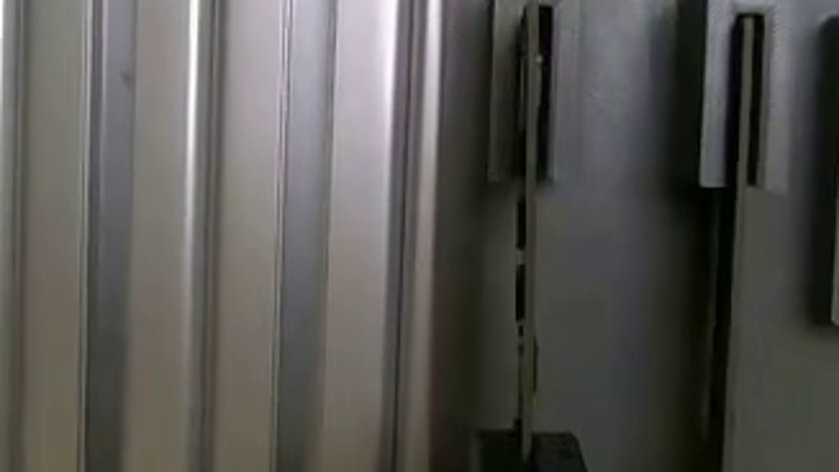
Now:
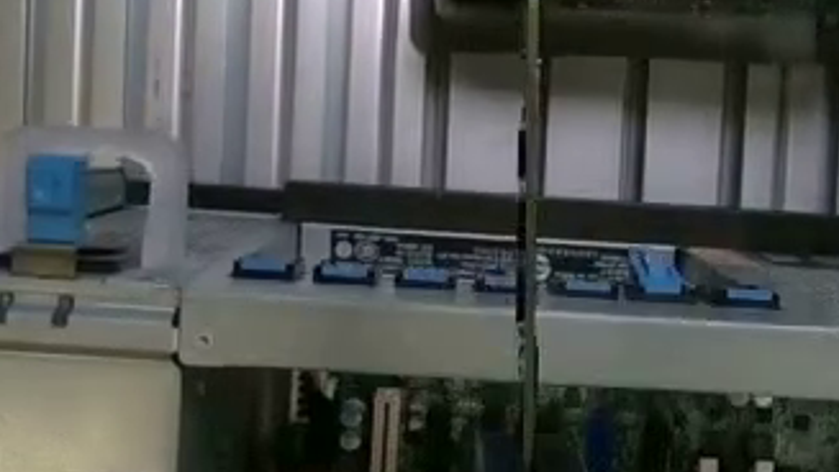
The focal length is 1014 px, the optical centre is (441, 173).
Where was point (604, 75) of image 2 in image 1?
out of view
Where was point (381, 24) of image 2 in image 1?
out of view
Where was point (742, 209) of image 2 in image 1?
out of view
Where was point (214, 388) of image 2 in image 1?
out of view
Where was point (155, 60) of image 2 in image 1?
out of view
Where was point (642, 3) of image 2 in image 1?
out of view
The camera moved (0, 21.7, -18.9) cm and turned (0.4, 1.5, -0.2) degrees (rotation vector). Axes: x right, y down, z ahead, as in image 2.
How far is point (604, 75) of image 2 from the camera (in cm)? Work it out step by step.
Same point in image 1: out of view, so can't triangulate
Depth by eye ~ 40.1 cm
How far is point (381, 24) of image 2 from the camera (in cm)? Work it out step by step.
Same point in image 1: out of view, so can't triangulate
Depth by eye ~ 39.8 cm
